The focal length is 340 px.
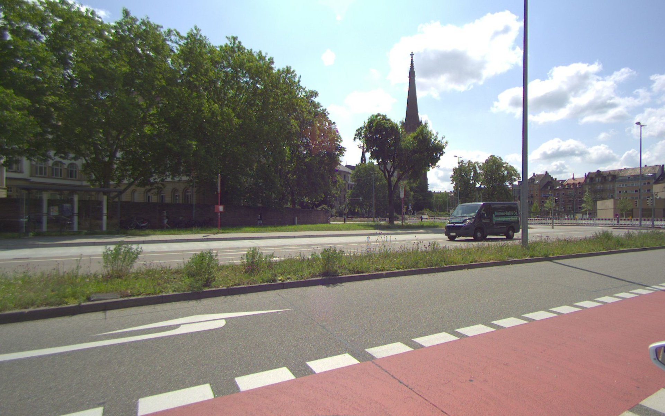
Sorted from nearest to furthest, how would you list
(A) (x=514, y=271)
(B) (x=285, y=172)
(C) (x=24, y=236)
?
(A) (x=514, y=271) < (C) (x=24, y=236) < (B) (x=285, y=172)

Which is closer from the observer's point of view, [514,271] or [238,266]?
[238,266]

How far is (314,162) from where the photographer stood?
4307cm

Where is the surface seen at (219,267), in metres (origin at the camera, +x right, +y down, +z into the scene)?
(-2.54, 1.20, 7.50)

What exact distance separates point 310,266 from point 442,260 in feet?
11.8

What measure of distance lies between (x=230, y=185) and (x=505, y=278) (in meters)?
35.4

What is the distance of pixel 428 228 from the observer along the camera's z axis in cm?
2649

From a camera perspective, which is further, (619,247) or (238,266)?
(619,247)

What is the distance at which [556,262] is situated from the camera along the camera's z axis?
9.72 m

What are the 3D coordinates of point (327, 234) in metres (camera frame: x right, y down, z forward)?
(-0.48, 1.48, 21.84)

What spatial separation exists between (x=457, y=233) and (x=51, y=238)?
69.3ft

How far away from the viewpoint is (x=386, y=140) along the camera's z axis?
34206 mm

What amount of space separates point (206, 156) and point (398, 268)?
25846mm

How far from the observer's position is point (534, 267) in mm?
8996

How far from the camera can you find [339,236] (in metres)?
20.5

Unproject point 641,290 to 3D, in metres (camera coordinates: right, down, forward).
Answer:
(5.93, 1.48, 6.59)

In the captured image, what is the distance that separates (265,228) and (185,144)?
9.50m

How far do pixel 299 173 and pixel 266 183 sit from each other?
5.32m

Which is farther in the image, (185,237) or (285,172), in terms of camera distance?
(285,172)

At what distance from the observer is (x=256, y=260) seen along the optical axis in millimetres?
7410

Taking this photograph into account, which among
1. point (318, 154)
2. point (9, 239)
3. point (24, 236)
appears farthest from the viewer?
point (318, 154)

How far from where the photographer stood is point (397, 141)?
34.2 meters

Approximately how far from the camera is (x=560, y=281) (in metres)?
7.28
